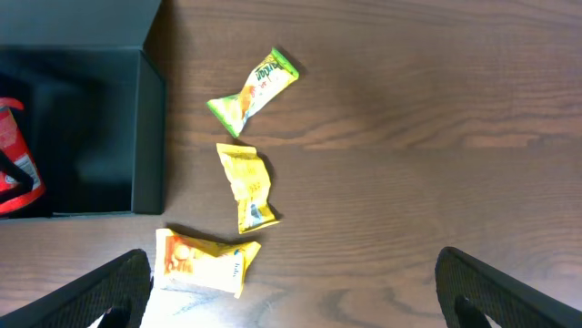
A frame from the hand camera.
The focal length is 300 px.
Estimate the left/right move needed to align the gripper with the red can seen at 15,150. Answer in cm. A rough figure will do. Use signs: + is right.
-27
Robot, is the yellow packet seen at 243,164 under 11 centimeters from your finger tips?
Nope.
What advance is still needed to bring the fingertips level with the red can seen at 15,150? Answer in cm. A rough figure will do.
19
